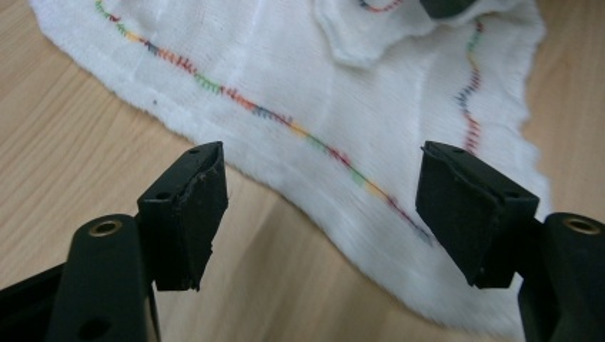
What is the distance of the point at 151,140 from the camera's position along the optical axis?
0.140 m

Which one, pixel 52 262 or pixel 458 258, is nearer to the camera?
pixel 458 258

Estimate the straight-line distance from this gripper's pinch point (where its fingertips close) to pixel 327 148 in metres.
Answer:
0.028

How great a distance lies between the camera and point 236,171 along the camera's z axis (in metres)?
0.132

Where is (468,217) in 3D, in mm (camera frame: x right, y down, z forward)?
(41, 11, 76)

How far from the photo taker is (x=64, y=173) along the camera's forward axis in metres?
0.134

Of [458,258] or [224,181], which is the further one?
[224,181]

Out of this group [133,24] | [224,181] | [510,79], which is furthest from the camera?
[133,24]

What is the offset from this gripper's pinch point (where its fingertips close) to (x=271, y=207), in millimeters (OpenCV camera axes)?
(-17, 19, 17)

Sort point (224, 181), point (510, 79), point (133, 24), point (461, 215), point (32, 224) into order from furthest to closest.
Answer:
point (133, 24) > point (510, 79) > point (32, 224) > point (224, 181) > point (461, 215)

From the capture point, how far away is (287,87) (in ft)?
0.490

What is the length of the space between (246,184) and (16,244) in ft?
0.306

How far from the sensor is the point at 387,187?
127 millimetres

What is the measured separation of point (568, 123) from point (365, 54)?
0.096m

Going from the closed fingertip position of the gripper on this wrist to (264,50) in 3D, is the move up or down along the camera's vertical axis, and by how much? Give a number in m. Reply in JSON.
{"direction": "up", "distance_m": 0.057}

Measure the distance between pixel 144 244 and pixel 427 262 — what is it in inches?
3.73

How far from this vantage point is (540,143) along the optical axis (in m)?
0.133

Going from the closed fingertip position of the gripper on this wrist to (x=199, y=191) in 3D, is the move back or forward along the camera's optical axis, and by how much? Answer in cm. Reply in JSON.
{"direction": "back", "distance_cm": 2.6}

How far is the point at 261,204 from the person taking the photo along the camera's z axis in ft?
0.411

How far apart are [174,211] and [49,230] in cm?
9.2

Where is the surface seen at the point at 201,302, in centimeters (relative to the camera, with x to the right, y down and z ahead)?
(-3.6, 4.7, 11.1)

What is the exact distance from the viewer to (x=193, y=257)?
0.077m

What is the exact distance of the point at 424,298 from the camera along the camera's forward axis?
4.30 inches

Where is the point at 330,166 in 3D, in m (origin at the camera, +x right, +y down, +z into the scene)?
(0.012, -0.002, 0.131)

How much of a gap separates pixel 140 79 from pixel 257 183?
0.276 feet

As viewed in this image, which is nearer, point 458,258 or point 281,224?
point 458,258

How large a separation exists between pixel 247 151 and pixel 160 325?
0.073 metres
